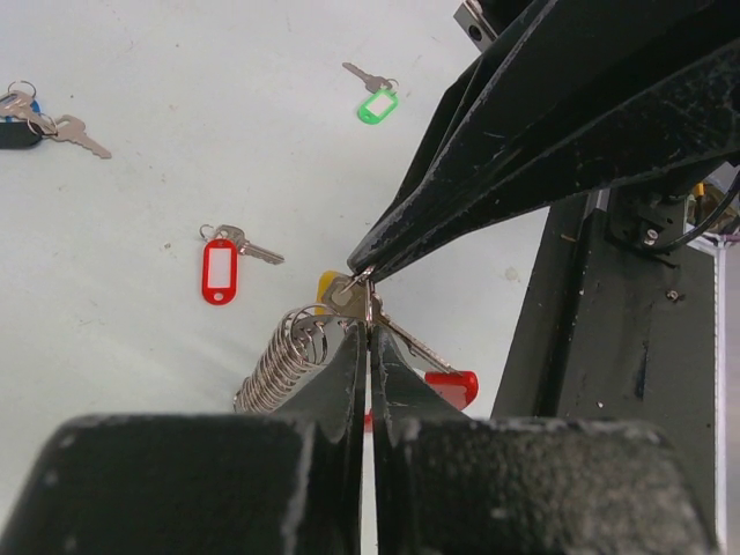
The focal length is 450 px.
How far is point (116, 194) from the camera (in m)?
0.321
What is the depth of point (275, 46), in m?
0.430
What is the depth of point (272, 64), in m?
0.418
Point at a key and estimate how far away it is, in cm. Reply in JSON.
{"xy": [71, 127], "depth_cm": 33.7}
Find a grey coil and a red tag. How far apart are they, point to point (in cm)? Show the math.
Grey coil: pixel (294, 355), depth ~ 18.1 cm
Red tag: pixel (220, 254), depth ~ 31.0 cm
Offset across the image ~ 8.8 cm
Depth offset = 31.0 - 18.1 = 12.9 cm
Total distance = sqrt(offset across the image**2 + depth offset**2) = sqrt(8.8**2 + 12.9**2) = 15.6 cm
